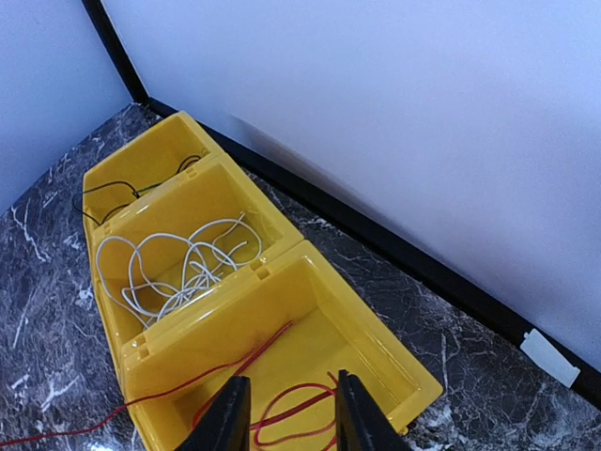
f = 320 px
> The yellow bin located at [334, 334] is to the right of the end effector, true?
Yes.
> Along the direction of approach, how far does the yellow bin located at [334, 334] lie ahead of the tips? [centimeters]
Approx. 11.2 cm.
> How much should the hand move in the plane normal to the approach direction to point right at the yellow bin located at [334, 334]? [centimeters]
3.1 cm right / 8.6 cm down.
